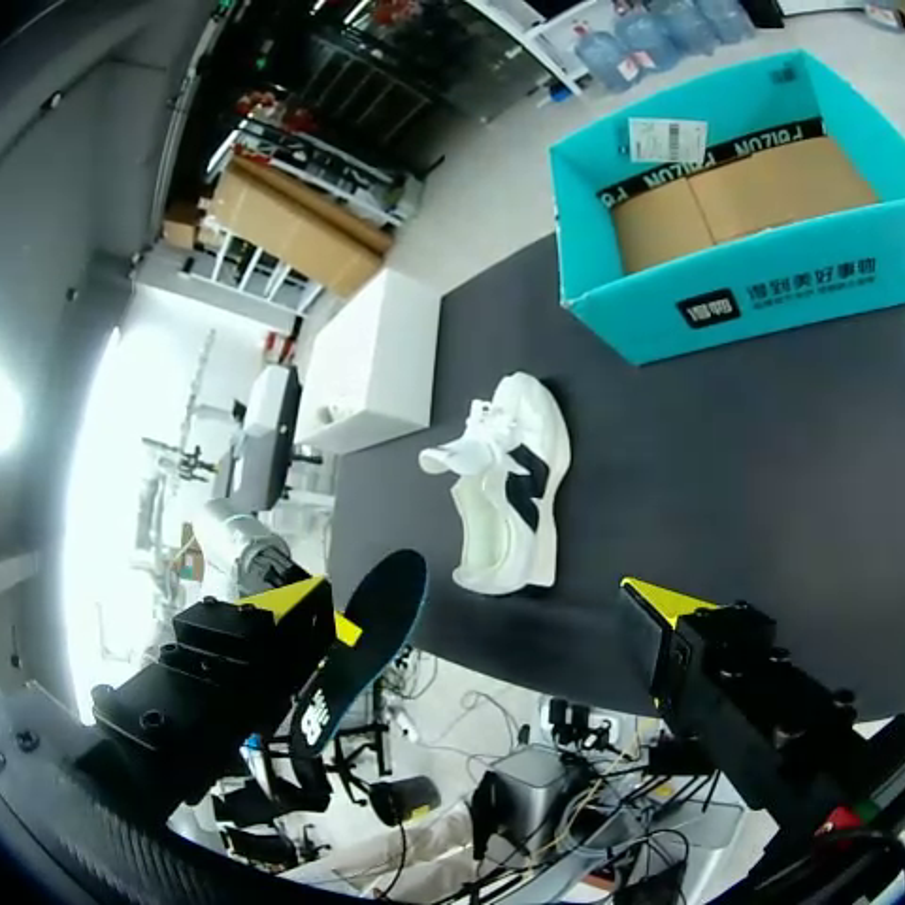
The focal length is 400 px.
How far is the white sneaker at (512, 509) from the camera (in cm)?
50.4
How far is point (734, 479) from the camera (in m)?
0.342
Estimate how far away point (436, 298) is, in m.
0.804
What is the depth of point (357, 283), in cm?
359.8
